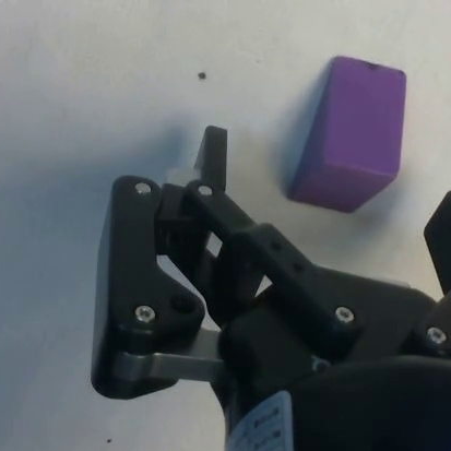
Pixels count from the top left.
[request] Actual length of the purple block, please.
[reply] around 56 millimeters
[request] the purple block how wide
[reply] 32 millimeters
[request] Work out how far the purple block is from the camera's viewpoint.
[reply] Depth: 229 millimeters.
